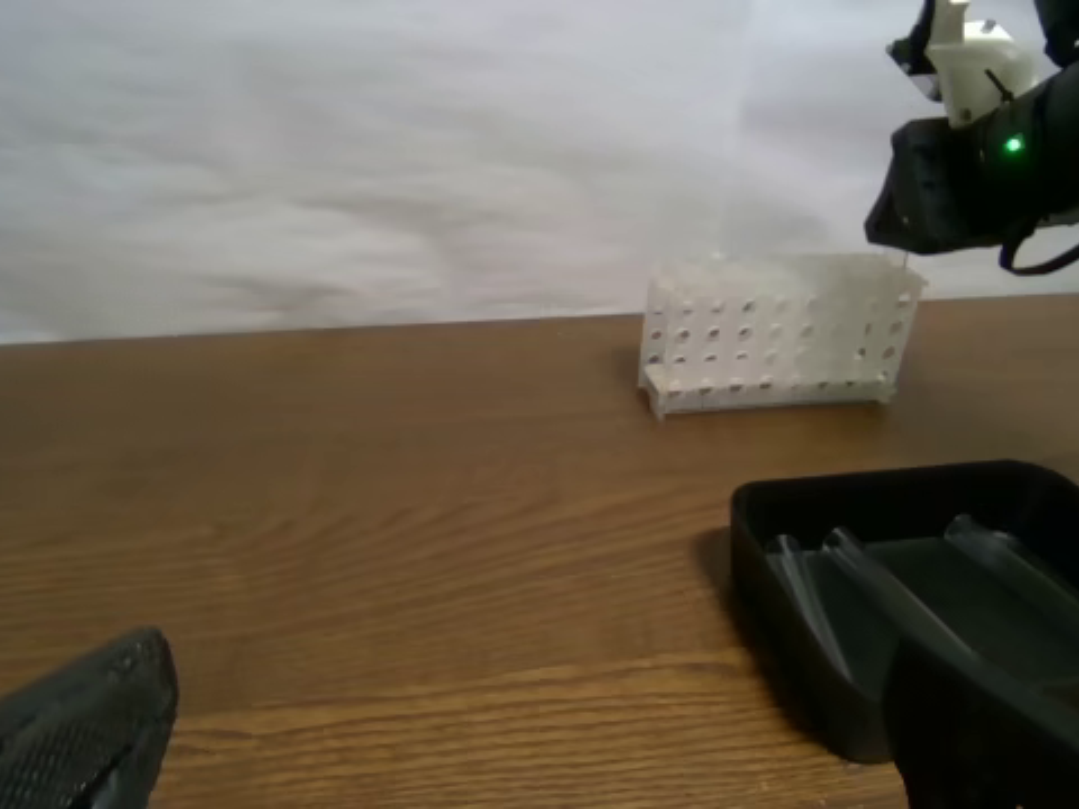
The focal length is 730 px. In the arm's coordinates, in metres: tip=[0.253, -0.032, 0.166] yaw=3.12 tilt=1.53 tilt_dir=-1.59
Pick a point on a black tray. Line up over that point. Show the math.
Black tray: at (1066, 596)
Where the gripper would land: below the picture
Offset right in the picture ≈ 0.262 m
Offset up in the picture ≈ 0.204 m
Picture right, in the arm's axes = (cos(yaw), sin(yaw)) = (cos(3.12), sin(3.12)) = (-1.000, 0.022)
Picture up, in the arm's axes = (-sin(yaw), cos(yaw)) = (-0.022, -1.000)
Move = offset right × picture right + offset up × picture up = 0.262 × (-1.000, 0.022) + 0.204 × (-0.022, -1.000) = (-0.266, -0.198) m
New position = tip + move = (0.253, -0.032) + (-0.266, -0.198) = (-0.013, -0.230) m
Distance to move = √((-0.266)² + (-0.198)²) = 0.332 m
Lined up before moving (within 0.02 m)? 0.332 ≥ 0.02, so no
